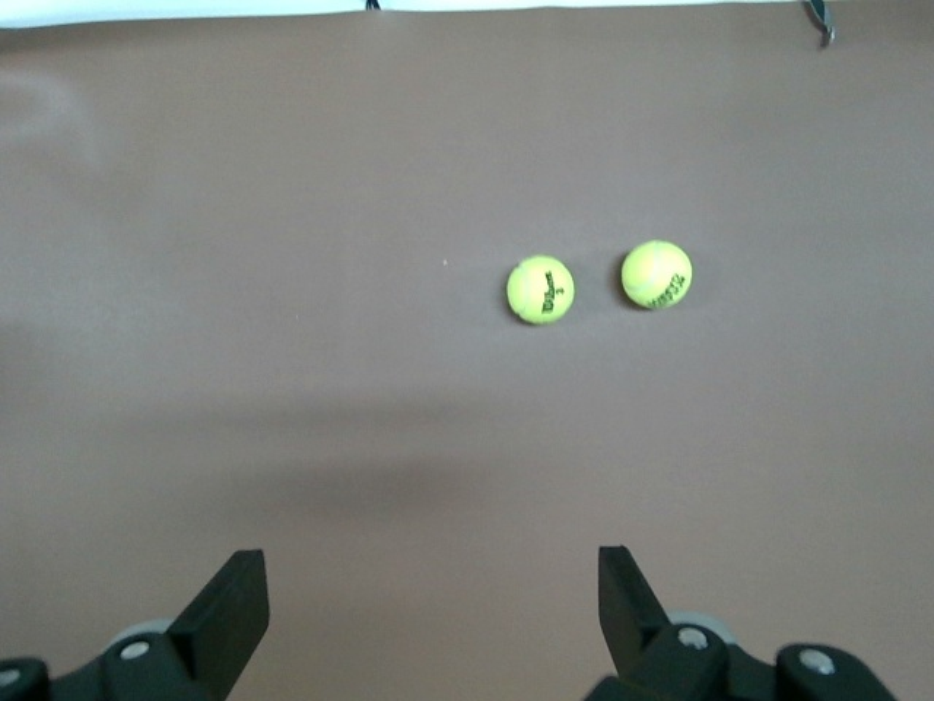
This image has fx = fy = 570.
The camera's distance to the tennis ball at 540,288 comes out to 556 mm.
The true width of the tennis ball at 540,288 is 67 mm.
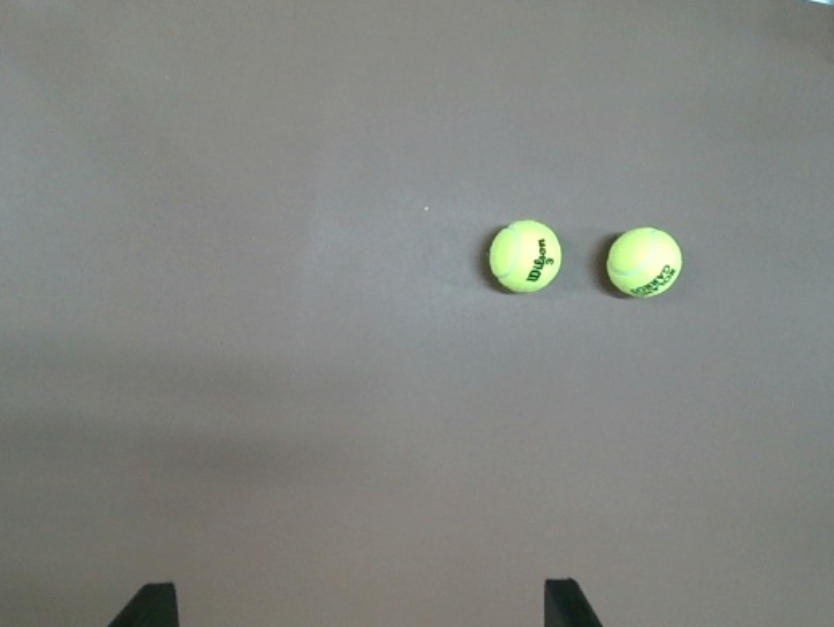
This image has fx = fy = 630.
The camera's distance to the tennis ball at 525,249 comes out to 578 mm.
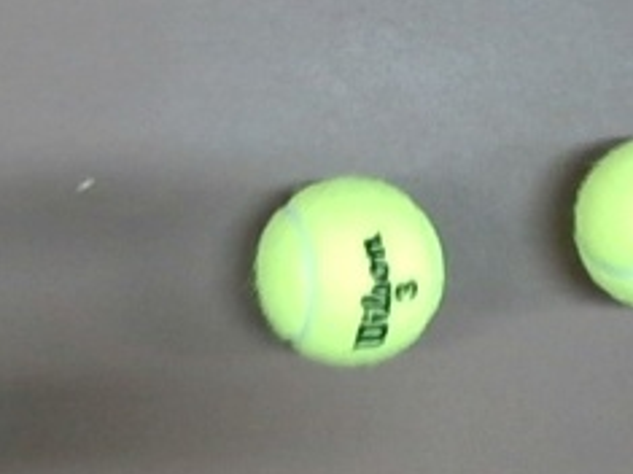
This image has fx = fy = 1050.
The camera's distance to the tennis ball at 351,257 comes out to 356 mm.
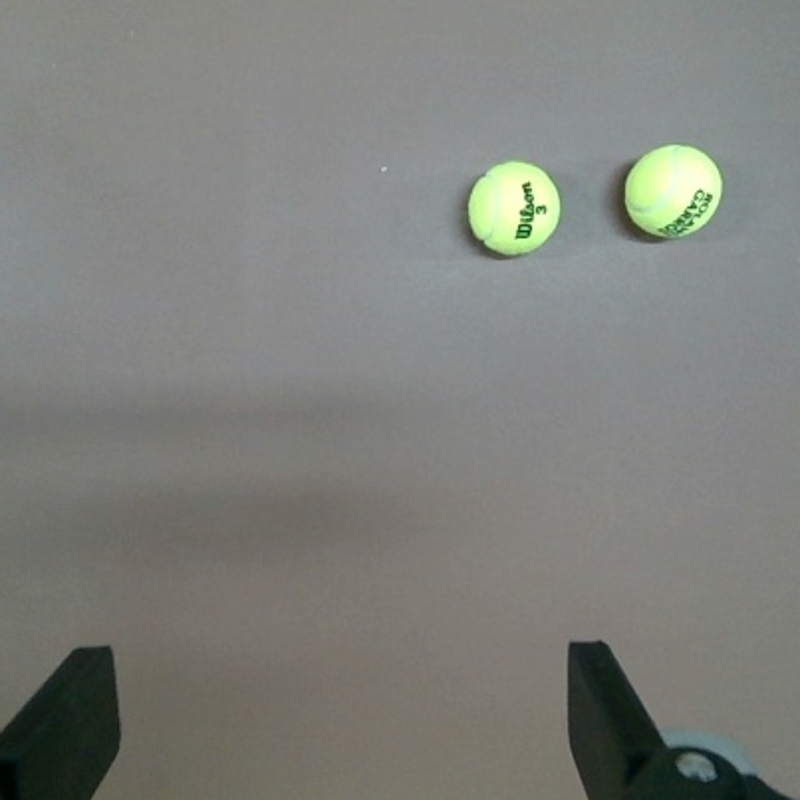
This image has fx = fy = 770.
The camera's distance to the tennis ball at 515,201 comes out to 556 mm.
